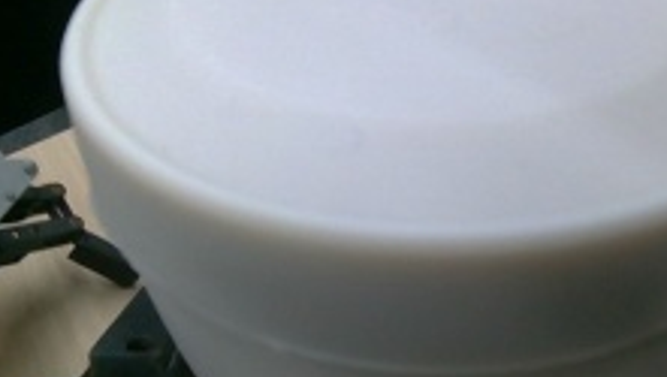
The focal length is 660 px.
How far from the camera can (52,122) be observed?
1.423m

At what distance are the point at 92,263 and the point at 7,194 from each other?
7.0cm

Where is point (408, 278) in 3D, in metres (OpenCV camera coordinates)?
(0.006, 0.007, 0.048)

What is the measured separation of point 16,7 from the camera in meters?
1.281

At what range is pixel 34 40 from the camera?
4.359 ft

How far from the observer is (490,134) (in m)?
0.053

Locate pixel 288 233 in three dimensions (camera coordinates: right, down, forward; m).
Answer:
(-0.003, 0.003, 0.049)

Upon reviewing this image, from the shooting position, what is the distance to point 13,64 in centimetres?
132.9

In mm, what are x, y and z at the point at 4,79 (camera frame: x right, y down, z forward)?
(-638, -209, 1331)

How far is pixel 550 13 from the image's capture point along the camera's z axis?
6.4cm

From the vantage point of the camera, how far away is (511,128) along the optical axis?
0.053 meters

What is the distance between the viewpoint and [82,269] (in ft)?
1.256

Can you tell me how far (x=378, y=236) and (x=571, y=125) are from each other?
0.064ft

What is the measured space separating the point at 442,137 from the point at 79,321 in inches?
13.48

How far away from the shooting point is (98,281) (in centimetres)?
37.4
